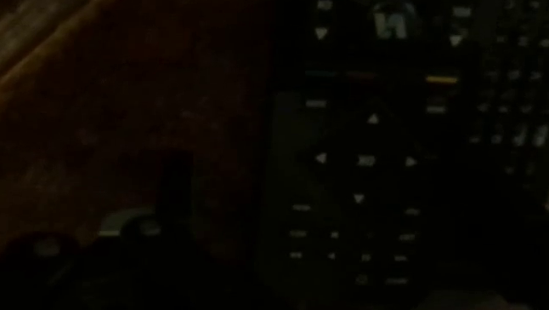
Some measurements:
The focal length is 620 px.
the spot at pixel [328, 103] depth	162 mm
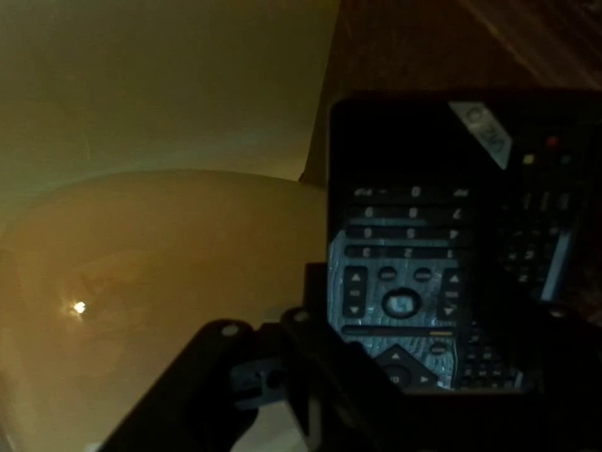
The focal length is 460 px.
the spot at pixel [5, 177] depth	517 mm
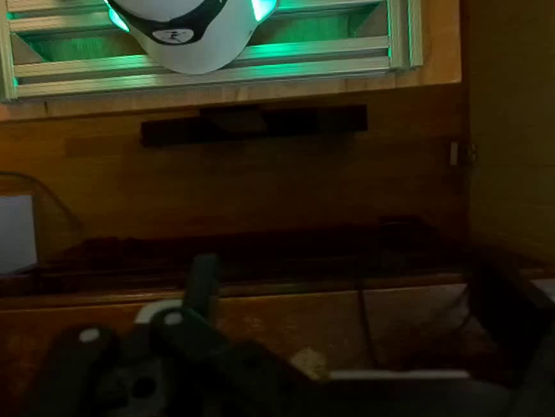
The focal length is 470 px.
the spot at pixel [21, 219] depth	1410 mm
